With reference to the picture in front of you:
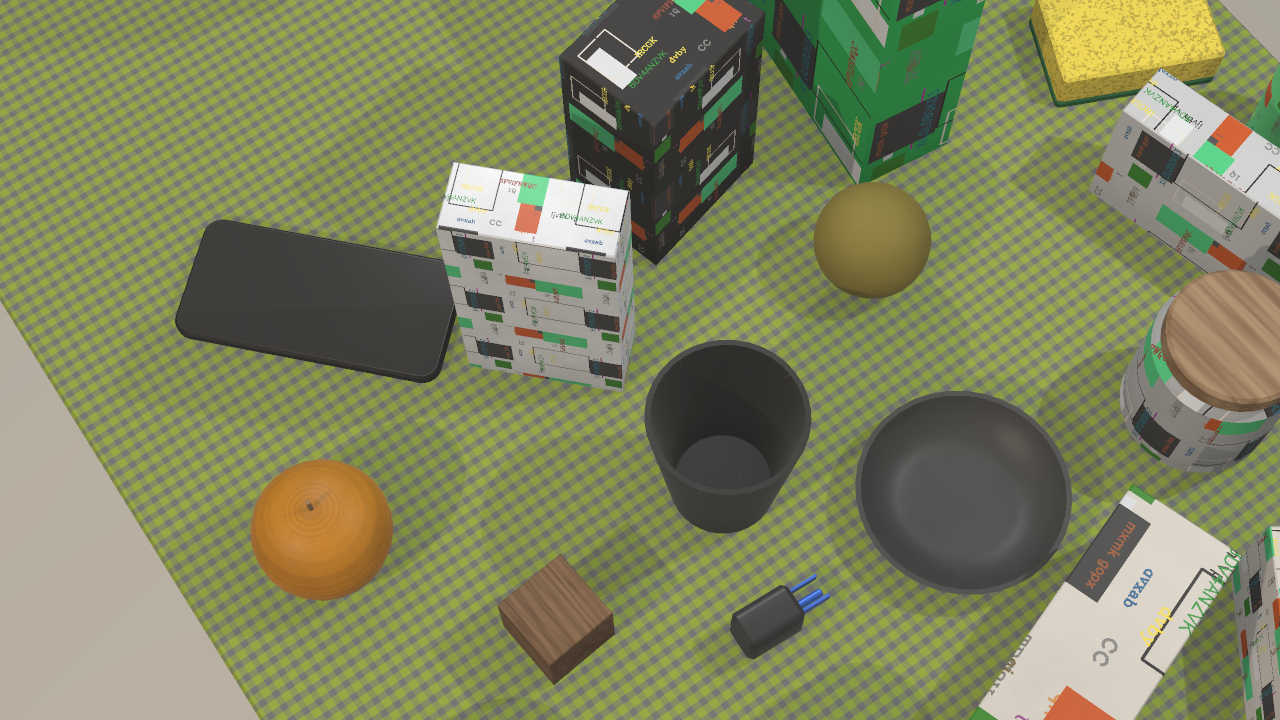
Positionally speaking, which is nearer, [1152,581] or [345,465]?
[1152,581]

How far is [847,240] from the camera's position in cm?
105.2

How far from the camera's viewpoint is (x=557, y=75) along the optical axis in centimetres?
116.6

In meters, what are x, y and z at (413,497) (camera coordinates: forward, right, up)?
(1.058, -0.127, -0.077)

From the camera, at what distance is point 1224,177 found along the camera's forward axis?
1026mm

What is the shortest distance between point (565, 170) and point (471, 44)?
108mm

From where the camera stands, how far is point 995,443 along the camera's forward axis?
1059 millimetres

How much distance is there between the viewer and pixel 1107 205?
1125 mm

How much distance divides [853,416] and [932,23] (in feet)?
0.741

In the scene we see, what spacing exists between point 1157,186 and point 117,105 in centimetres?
62.3

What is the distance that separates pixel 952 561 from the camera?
1034 millimetres

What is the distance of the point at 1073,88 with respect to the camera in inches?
44.55

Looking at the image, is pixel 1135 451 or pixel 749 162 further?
pixel 749 162

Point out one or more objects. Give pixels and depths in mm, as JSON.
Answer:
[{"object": "box", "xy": [664, 108], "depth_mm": 969}]

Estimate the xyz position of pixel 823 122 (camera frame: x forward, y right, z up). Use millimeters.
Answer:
(1133, 110, 142)

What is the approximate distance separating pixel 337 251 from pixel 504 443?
0.155m

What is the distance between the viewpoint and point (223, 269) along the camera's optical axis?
1.107m
